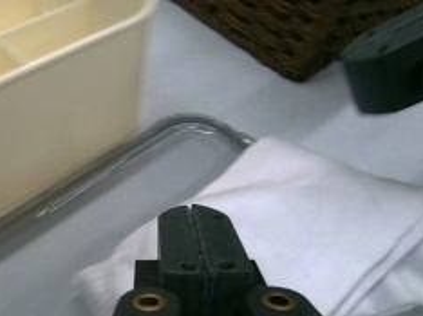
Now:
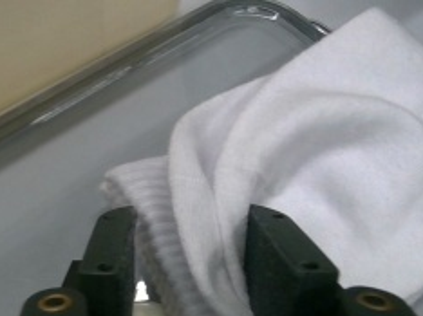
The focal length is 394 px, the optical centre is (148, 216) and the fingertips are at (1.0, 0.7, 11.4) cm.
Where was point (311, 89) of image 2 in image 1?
[238, 190]
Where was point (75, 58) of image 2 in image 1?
[56, 173]
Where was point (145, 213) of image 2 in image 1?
[105, 303]
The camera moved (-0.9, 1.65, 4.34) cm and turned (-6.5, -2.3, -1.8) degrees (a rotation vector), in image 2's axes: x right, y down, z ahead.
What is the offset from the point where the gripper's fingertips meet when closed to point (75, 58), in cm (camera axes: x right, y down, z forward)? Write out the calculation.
Same point in image 1: (56, 173)
Lens distortion: small
Corrected for the turn = (56, 173) rotated by (6.5, 2.3, 1.8) degrees = (73, 125)
Parallax in y = 125 - 58 = 67 px
Pixels from centre = 125 - 216 = -91 px
Depth = (focal length × move down - pixels from centre × move ahead) / parallax = (394 × 1.65 - (-91) × 4.34) / 67 = (650.1 - (-394.94)) / 67 = 1045.04 / 67 = 15.6 cm
Right of the camera = (x - centre x) × depth / focal length = (75 - 148) × 15.6 / 394 = -2.9 cm
Down from the camera = (y - centre y) × depth / focal length = (58 - 216) × 15.6 / 394 = -6.3 cm
From the fingertips = (right, down, depth) - fingertips = (-2.9, -6.3, 15.6) - (1.0, 0.7, 11.4) = (-3.9, -7.0, 4.2) cm
If I closed now, would that point be between the fingertips? no
